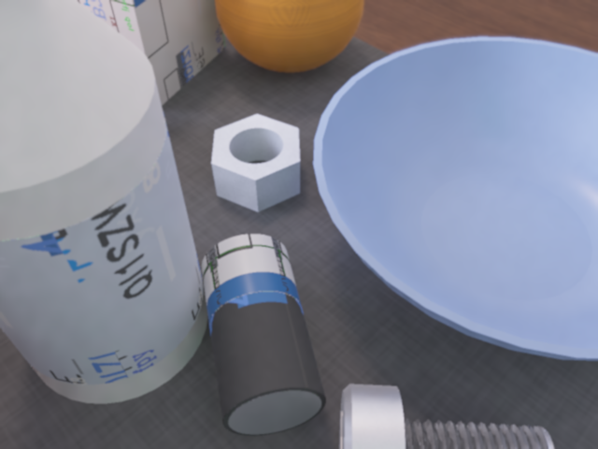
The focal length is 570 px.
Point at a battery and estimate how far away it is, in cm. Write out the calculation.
Pixel: (259, 338)
Endpoints: (249, 233), (277, 432)
Size in pixels = sqrt((277 - 249)^2 + (432 - 233)^2) = 201 px
Physical size: about 6.8 cm
Distance from the camera = focal length * physical size / size in pixels = 570 * 6.8 / 201 = 19.3 cm
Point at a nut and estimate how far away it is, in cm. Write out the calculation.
Pixel: (256, 146)
Endpoints: (212, 163), (299, 163)
Size in pixels = 299 - 212 = 87 px
Physical size: about 3.8 cm
Distance from the camera = focal length * physical size / size in pixels = 570 * 3.8 / 87 = 24.9 cm
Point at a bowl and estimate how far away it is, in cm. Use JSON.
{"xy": [475, 186], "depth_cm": 25.9}
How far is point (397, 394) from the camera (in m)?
0.163
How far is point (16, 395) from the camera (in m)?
0.199
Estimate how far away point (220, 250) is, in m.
0.202
